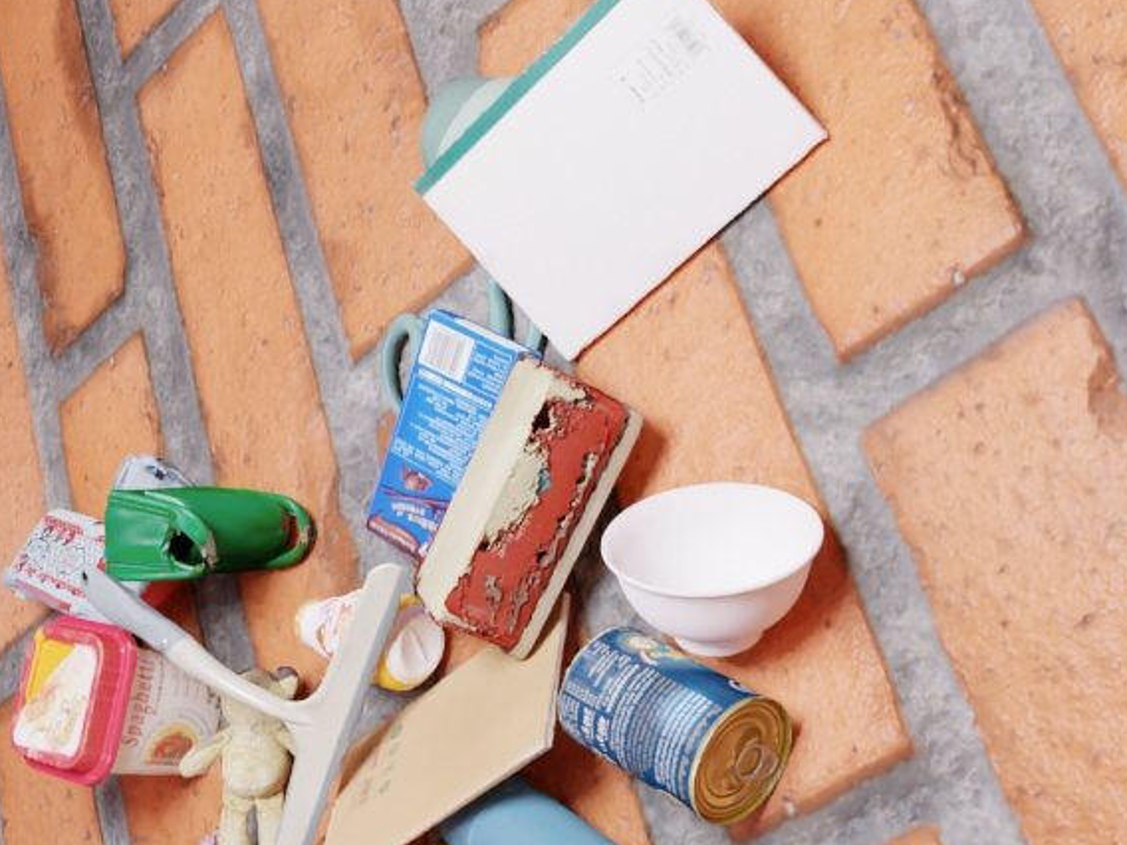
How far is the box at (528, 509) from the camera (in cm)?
110.5
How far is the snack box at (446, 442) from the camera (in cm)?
118.8
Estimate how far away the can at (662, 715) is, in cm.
101.1
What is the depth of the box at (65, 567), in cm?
143.5
